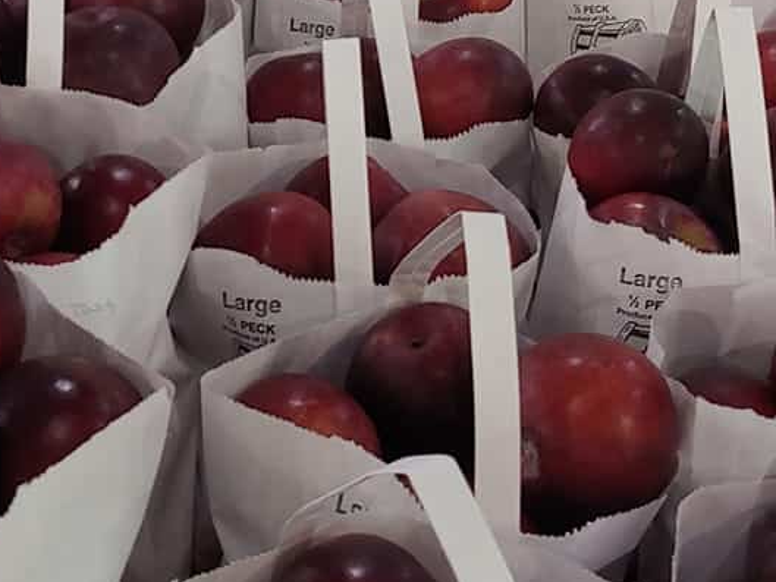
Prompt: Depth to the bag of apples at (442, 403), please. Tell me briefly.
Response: 1.144 meters or so.

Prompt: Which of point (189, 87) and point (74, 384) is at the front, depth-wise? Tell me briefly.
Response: point (74, 384)

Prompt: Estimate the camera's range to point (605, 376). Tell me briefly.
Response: It's 1.114 meters away.

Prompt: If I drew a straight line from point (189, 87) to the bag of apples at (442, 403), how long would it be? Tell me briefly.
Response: Approximately 0.309 meters.

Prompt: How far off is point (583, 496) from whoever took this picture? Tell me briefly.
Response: About 1.116 meters from the camera.

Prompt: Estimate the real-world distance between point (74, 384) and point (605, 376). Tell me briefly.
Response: ~0.273 meters

